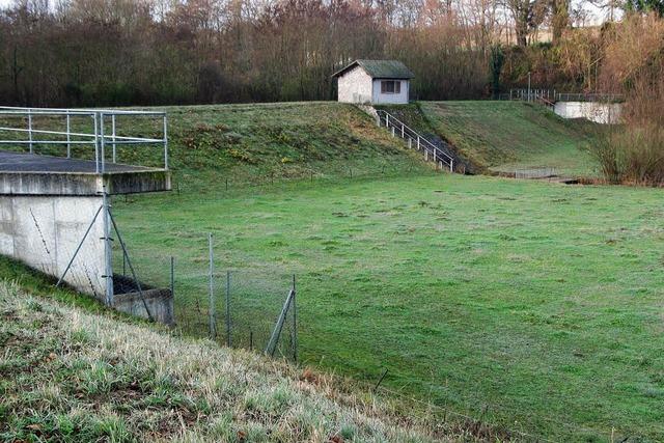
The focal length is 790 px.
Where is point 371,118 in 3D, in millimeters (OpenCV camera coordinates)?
(2693, -6925, 53562)

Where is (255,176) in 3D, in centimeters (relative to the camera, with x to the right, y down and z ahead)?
(-367, -215, 3828)

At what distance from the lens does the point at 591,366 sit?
13219mm

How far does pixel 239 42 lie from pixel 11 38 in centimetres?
2140

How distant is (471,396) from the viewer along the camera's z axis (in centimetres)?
1178

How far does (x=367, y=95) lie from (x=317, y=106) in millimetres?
4999

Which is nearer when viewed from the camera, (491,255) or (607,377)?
(607,377)

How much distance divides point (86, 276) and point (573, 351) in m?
8.60

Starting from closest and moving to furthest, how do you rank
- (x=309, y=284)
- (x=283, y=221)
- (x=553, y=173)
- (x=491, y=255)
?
(x=309, y=284) < (x=491, y=255) < (x=283, y=221) < (x=553, y=173)

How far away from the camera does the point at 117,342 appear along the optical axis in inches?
360

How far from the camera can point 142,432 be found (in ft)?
21.9

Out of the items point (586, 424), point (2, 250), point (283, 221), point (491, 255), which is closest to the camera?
point (586, 424)

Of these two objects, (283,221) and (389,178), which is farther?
(389,178)

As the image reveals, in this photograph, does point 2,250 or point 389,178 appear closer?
point 2,250

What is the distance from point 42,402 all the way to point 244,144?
35556 millimetres

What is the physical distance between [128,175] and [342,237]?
39.6 feet

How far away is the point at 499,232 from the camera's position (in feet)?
84.4

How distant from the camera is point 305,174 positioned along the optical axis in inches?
1597

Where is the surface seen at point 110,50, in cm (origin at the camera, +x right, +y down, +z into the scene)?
(-1418, -1096, 5088)

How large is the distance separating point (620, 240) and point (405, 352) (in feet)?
43.0

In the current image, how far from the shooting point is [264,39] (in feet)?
209

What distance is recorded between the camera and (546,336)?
14.8 m

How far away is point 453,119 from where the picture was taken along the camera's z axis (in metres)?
59.2
